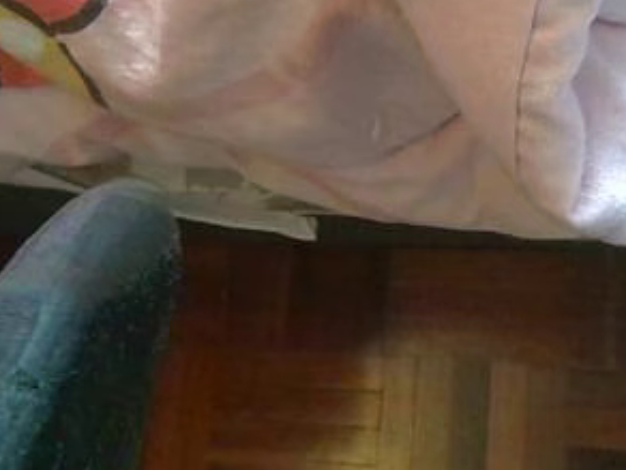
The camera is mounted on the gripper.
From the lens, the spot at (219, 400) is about 0.654 meters away.
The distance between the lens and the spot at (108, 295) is 0.078 meters.
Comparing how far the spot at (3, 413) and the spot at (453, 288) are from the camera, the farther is the spot at (453, 288).
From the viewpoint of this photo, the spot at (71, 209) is 0.093 meters away.
